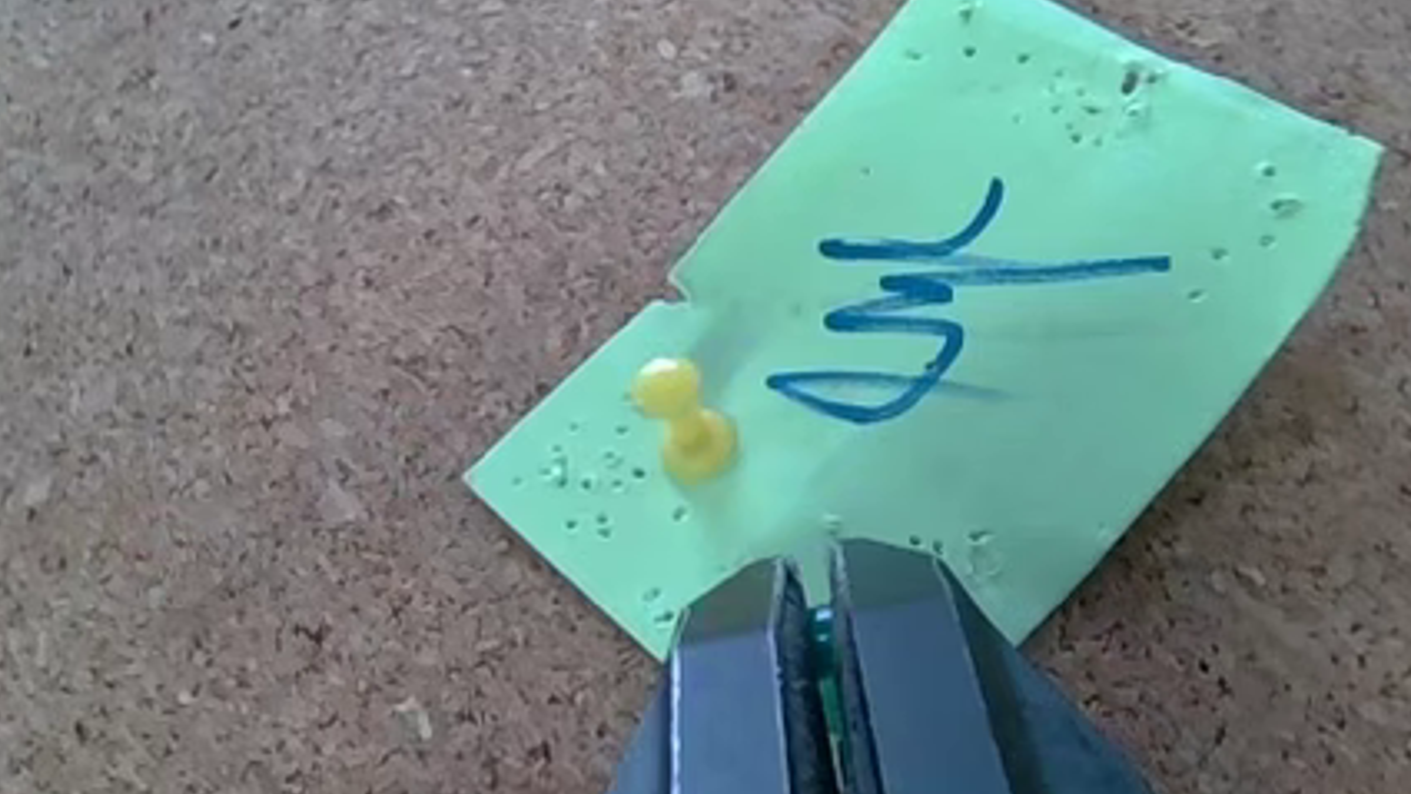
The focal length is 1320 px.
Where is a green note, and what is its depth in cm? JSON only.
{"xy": [1010, 270], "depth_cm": 12.9}
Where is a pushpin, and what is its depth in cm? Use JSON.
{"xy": [672, 387], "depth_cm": 12.3}
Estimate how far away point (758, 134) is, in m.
0.147
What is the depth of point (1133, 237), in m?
0.126
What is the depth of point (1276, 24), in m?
0.141
